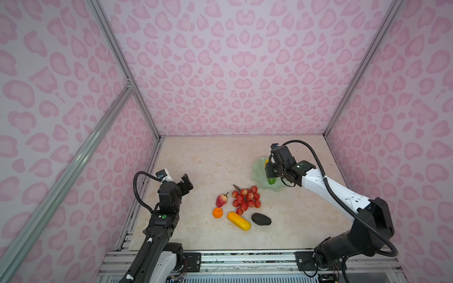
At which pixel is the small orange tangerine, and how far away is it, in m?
(217, 212), 0.852 m
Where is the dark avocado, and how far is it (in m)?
(258, 218), 0.824 m
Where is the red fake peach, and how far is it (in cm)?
(221, 200), 88.9 cm
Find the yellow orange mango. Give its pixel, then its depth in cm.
(238, 220), 82.9 cm
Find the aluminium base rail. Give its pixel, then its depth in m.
(281, 263), 0.755 m
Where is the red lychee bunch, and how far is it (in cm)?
(244, 198), 89.6 cm
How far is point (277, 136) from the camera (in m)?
1.238
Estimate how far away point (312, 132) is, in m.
1.266
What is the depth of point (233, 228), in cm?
83.8
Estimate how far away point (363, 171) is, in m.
0.949
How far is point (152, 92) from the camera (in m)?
1.012
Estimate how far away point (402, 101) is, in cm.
72.4
